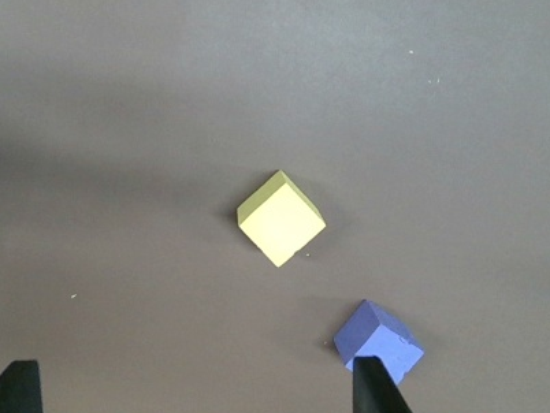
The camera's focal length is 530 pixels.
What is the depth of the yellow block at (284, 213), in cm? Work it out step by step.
Physical size ~ 6.4 cm
Opposite edges: (255, 241), (304, 196)
Apparent size = sqrt((304 - 255)**2 + (241 - 196)**2) = 67 px
Depth = focal length * physical size / apparent size = 530 * 6.4 / 67 = 50.6 cm
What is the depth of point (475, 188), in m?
0.56
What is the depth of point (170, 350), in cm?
59.6
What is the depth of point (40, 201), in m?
0.56
